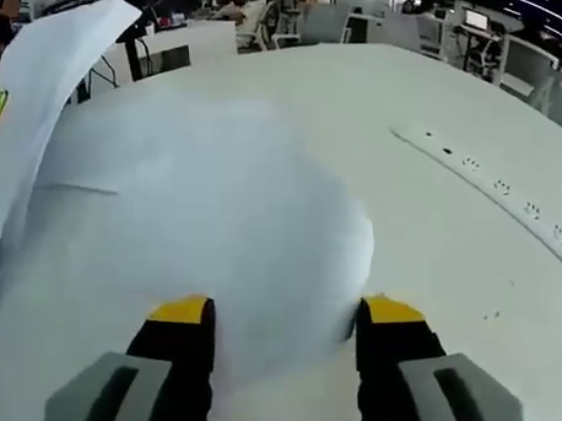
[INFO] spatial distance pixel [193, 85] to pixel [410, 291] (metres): 0.426
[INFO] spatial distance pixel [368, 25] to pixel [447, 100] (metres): 3.221
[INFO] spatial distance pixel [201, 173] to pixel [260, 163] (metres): 0.051
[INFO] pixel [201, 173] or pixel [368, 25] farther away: pixel [368, 25]
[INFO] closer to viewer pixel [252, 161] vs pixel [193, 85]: pixel [252, 161]
